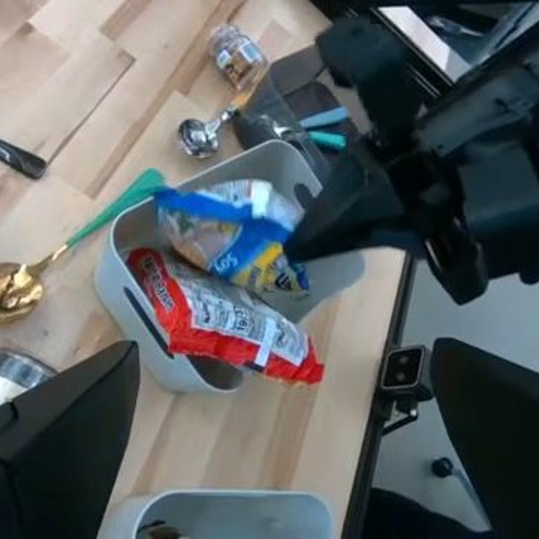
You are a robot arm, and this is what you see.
- For alignment with the can seen at x=17, y=372, what lateral step should the arm take? I need it in centimetres.
= 13.9 left
- For alignment with the gold spoon seen at x=3, y=291, what lateral step should the arm take? I need it in centimetres.
= 16.5 left
- What's the vertical misalignment between the gripper heading and the can seen at x=17, y=372, seen in the wrist cam? I need it in centimetres.
= 9.1 down
- What forward advance puts the fingertips level with the can seen at x=17, y=372? I need it in centimetres. Leave out the unit.
= 14.2
